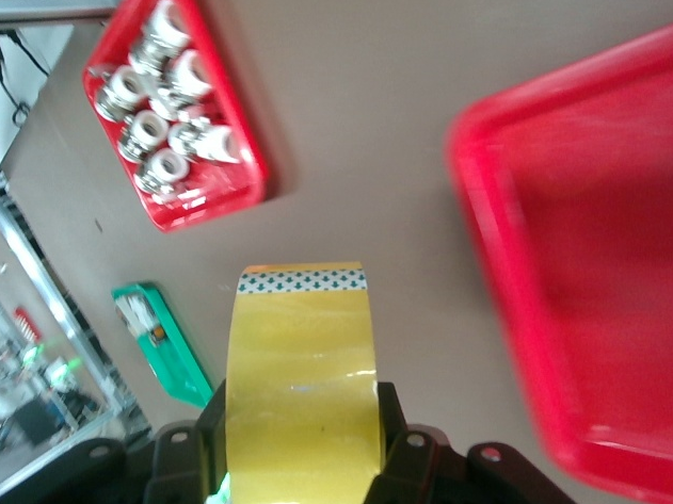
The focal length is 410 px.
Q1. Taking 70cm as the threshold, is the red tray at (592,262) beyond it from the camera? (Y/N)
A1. N

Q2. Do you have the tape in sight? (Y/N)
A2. Y

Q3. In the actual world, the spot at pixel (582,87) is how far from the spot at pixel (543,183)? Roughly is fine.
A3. The distance is about 7cm.

